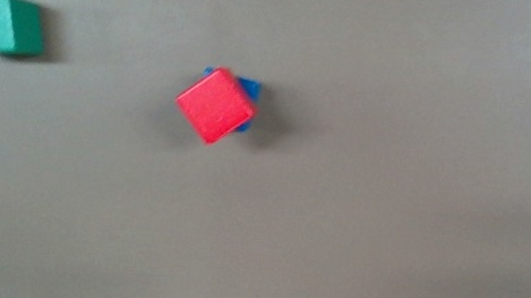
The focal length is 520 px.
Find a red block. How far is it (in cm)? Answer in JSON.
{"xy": [214, 104], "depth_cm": 45.0}
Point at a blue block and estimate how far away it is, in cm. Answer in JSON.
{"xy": [251, 86], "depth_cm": 50.2}
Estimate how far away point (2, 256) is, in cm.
57.1
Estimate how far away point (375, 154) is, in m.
0.555
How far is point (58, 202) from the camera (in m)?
0.560
